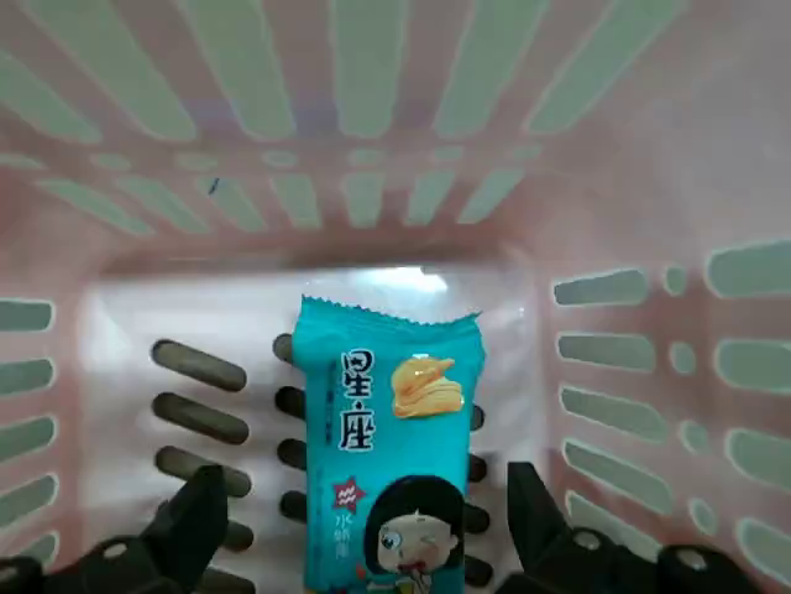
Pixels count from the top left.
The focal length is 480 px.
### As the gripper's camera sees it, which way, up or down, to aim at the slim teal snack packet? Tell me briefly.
Up, as the camera sees it.

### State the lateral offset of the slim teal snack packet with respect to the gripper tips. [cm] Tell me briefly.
From here, 0.5 cm to the right.

